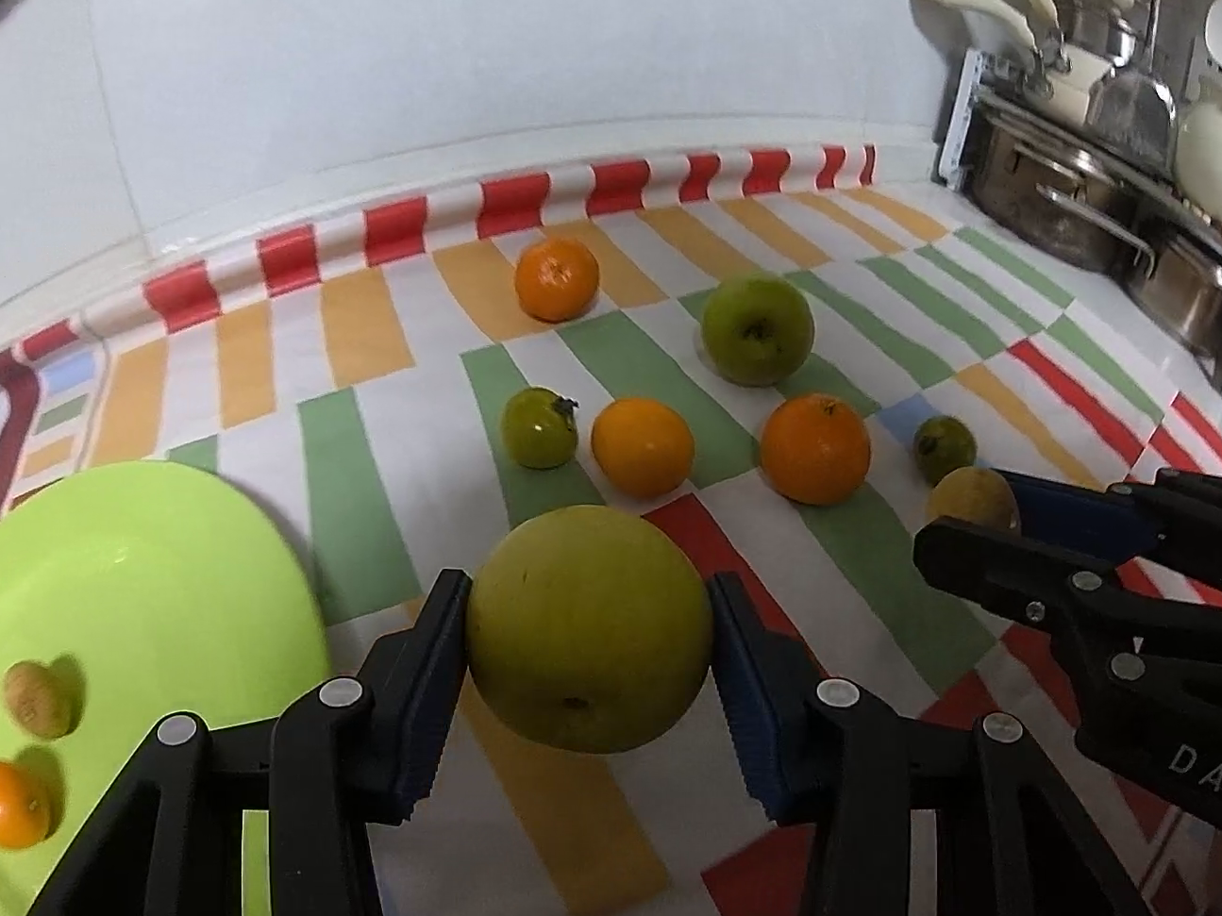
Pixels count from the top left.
To get the green plate at (151, 584) over to the orange at (639, 439), would it have to go right or left in the image? right
To reach the green plate at (151, 584) in this image, which way should the orange at (639, 439) go vertically? down
Would a finger opening of 1 cm be too small for the orange at (639, 439)? Answer yes or no. yes
